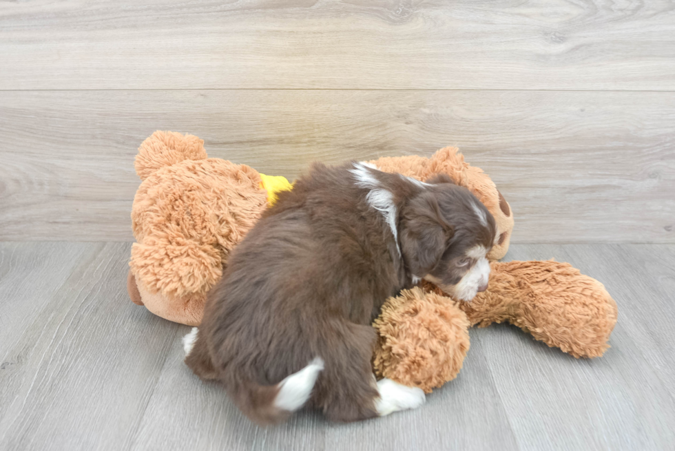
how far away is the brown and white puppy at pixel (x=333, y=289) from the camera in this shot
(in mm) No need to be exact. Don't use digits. four hundred seventy-one millimetres
